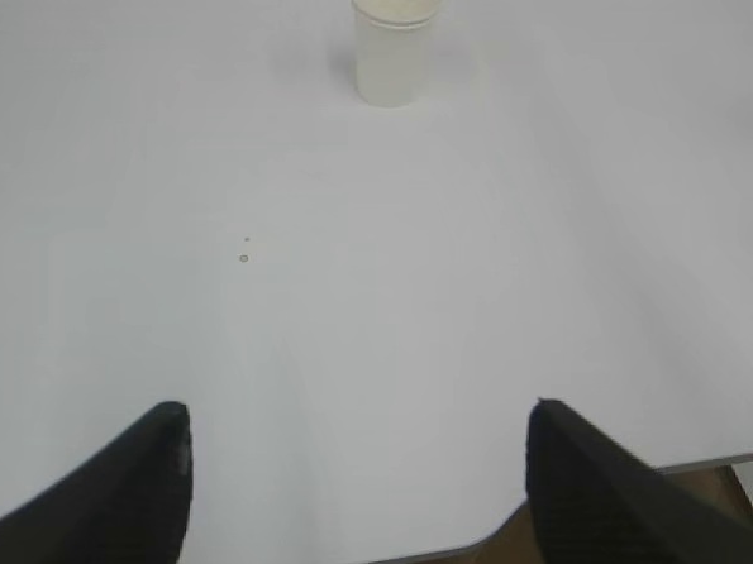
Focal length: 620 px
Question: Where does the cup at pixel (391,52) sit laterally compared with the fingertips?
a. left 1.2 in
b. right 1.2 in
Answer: b

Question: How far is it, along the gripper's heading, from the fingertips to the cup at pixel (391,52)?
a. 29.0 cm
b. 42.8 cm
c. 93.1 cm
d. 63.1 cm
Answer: b

